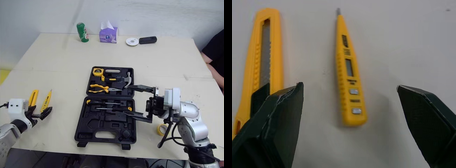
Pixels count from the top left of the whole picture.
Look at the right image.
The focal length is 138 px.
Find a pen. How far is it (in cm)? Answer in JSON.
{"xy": [349, 76], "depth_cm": 11.2}
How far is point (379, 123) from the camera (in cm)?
10.3
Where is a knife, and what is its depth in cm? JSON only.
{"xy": [263, 59], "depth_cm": 12.7}
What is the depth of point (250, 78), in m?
0.12
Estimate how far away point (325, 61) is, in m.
0.13
